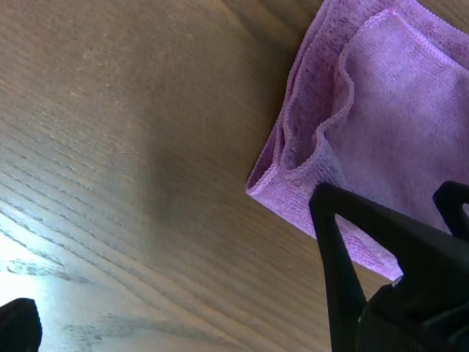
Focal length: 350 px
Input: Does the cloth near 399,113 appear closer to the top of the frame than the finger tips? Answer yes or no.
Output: yes
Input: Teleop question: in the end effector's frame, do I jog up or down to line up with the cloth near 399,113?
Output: up
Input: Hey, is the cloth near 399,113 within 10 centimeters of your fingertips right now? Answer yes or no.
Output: no
